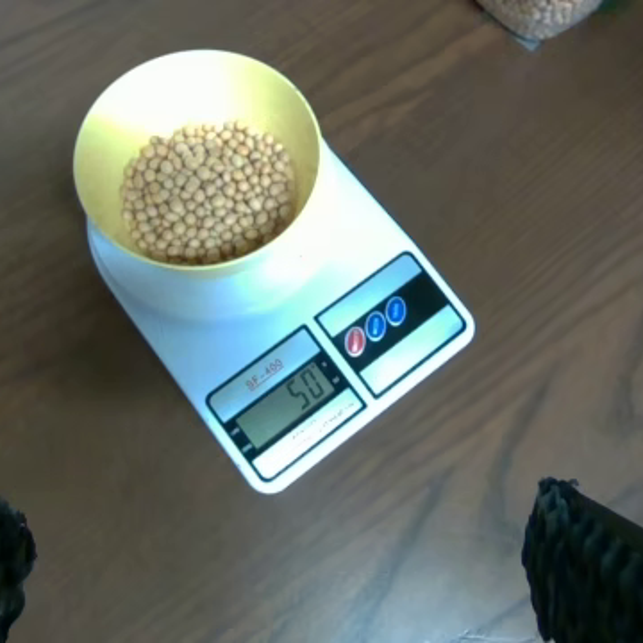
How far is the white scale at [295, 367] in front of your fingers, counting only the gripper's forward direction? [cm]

19.8

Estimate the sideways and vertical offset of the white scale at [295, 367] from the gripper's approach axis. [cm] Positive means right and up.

[+1.0, -8.6]

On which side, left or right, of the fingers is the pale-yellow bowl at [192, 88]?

left

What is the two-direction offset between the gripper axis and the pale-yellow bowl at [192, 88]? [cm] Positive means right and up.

[-4.5, +4.9]

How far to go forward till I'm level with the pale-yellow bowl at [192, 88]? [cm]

25.9

